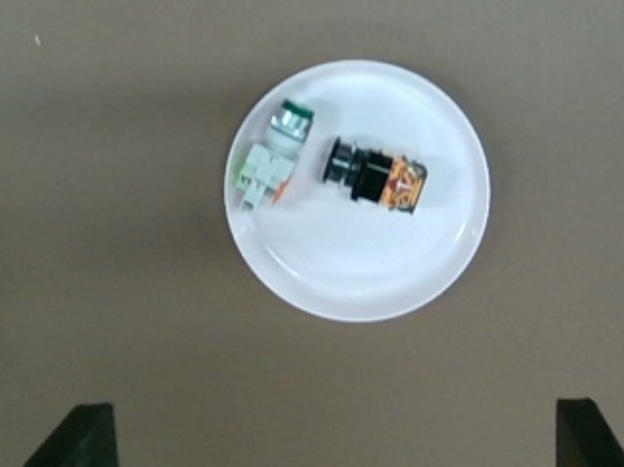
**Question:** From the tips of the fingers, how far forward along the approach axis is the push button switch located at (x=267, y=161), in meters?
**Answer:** 0.337m

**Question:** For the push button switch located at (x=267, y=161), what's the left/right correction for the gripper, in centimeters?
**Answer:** 6.4cm left

